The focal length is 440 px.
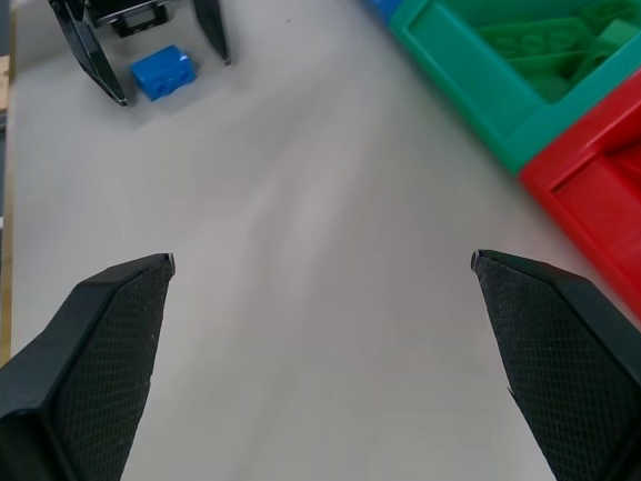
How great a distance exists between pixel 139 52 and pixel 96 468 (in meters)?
0.28

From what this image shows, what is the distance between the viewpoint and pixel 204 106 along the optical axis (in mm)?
258

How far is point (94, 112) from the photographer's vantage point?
252 millimetres

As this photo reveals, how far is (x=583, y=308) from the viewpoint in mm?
69

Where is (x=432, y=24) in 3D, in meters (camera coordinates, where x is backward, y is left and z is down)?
(-0.231, -0.060, -0.115)

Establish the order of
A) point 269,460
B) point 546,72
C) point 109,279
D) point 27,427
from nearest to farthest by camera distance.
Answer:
point 27,427 → point 109,279 → point 269,460 → point 546,72

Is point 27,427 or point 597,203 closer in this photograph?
point 27,427

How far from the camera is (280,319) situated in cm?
19.9

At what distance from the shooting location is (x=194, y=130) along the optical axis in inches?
9.80

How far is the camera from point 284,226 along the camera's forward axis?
22.2 cm

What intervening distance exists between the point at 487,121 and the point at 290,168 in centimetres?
10.2

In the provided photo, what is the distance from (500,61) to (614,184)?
0.258ft

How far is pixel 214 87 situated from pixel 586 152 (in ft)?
0.66

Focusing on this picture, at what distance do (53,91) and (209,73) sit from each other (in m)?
0.10

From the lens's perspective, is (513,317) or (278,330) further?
(278,330)

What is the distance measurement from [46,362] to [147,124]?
0.22 m

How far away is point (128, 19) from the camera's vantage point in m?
0.28

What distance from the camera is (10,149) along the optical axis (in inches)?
9.39

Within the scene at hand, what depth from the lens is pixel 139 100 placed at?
0.845ft

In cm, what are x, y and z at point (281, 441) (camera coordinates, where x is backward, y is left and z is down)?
(-17.3, 1.5, 7.9)

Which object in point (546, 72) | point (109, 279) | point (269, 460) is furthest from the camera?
point (546, 72)

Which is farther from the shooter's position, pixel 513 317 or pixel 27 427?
pixel 513 317

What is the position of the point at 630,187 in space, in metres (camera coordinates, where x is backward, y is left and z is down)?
(-0.172, -0.120, -0.021)
